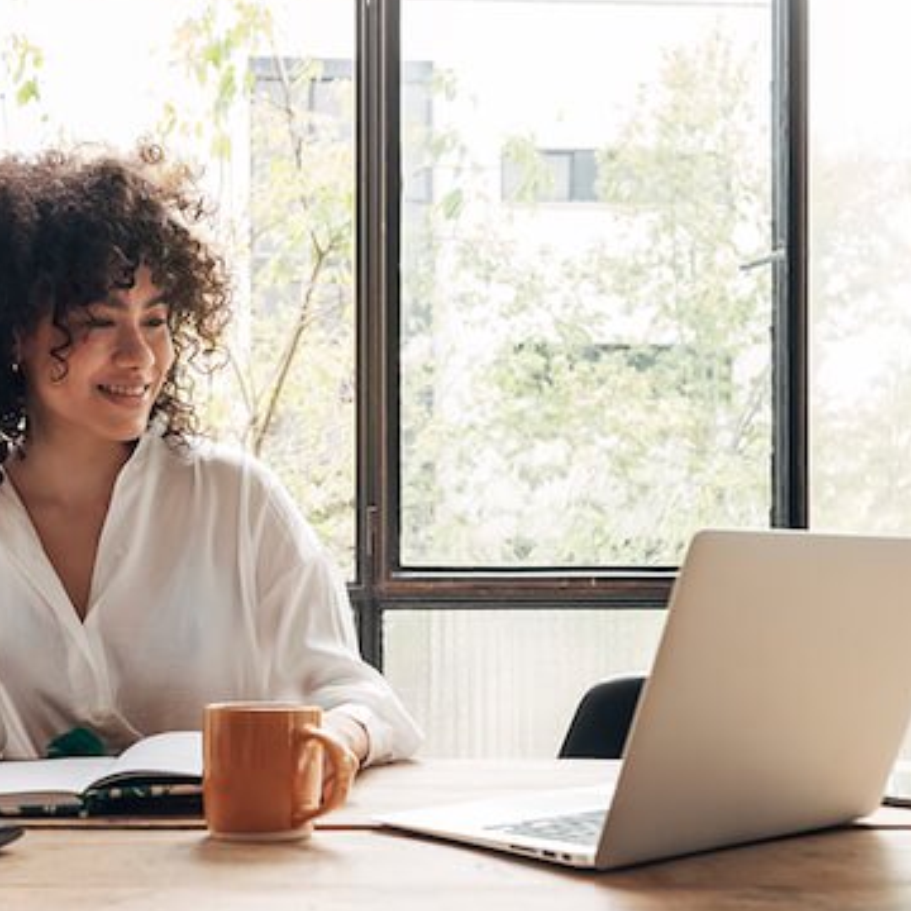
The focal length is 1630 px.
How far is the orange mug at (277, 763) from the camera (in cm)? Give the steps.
Edges: (202, 771), (354, 771)
Physical size ≈ 11.3 cm
Size in the image = 354 - 202 = 152 px
Depth = focal length · physical size / size in the image = 1630 · 11.3 / 152 = 121.2 cm
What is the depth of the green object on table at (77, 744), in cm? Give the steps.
Edges: (46, 750), (108, 748)
Physical size ≈ 6.3 cm
Size in the image = √((108 - 46)² + (750 - 748)²) = 62 px
Depth = focal length · physical size / size in the image = 1630 · 6.3 / 62 = 165.6 cm
